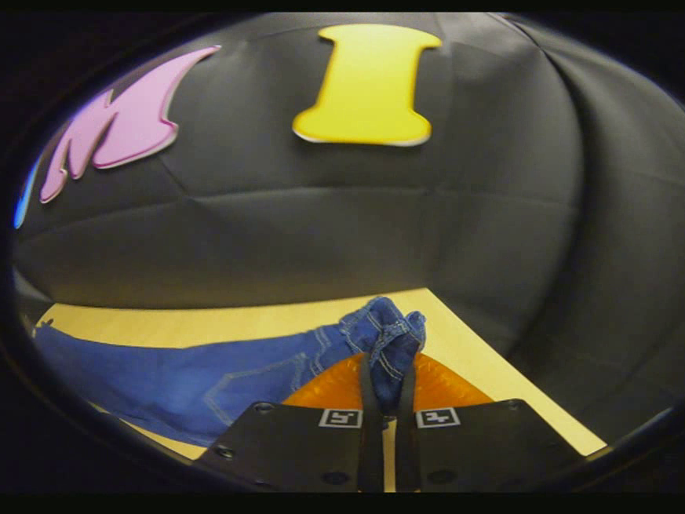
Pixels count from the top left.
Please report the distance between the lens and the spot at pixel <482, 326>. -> 41.4 centimeters
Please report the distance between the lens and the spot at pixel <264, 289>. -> 33.1 centimeters
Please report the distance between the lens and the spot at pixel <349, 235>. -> 30.7 centimeters
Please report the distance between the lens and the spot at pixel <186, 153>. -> 22.7 centimeters
